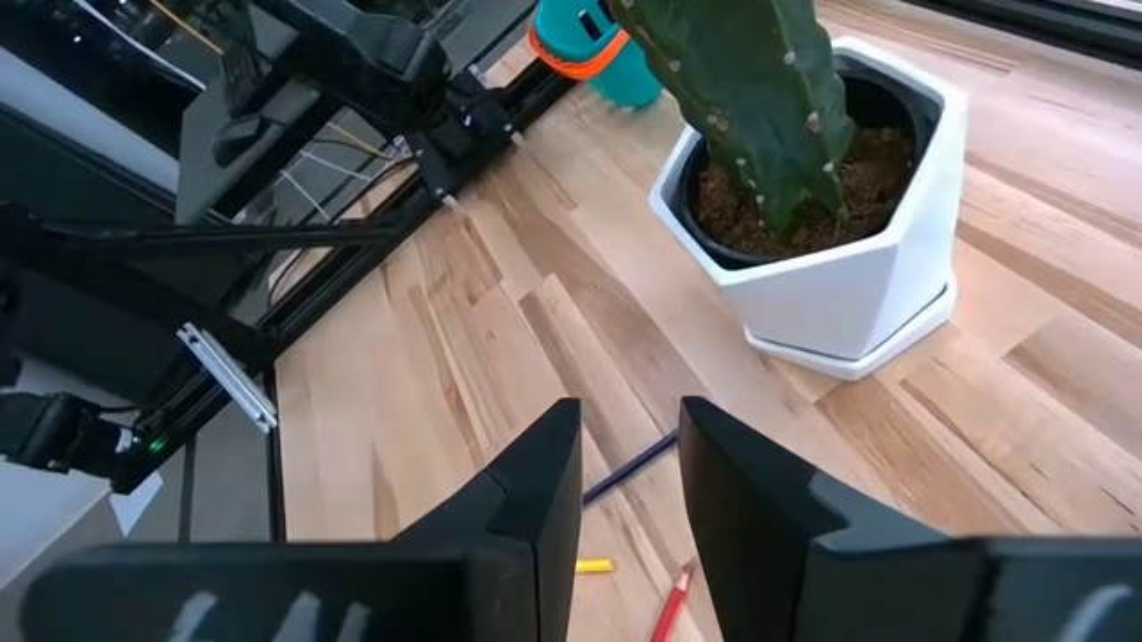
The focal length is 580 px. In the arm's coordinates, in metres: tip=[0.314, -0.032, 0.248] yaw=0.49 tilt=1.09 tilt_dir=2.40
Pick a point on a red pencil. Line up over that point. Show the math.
Red pencil: pixel (675, 598)
Going straight down, the gripper lands at: (879, 618)
Offset right in the picture: about -0.106 m
Offset up in the picture: about 0.019 m
Picture right, in the arm's axes = (cos(yaw), sin(yaw)) = (cos(0.49), sin(0.49)) = (0.882, 0.471)
Picture up, in the arm's axes = (-sin(yaw), cos(yaw)) = (-0.471, 0.882)
Move = offset right * picture right + offset up * picture up = -0.106 * (0.882, 0.471) + 0.019 * (-0.471, 0.882) = (-0.102, -0.033) m
New position = tip + move = (0.314, -0.032) + (-0.102, -0.033) = (0.212, -0.065) m
Length of the move = sqrt((-0.102)^2 + (-0.033)^2) = 0.107 m
Lined up before moving (within 0.02 m)? 0.107 >= 0.02, so no
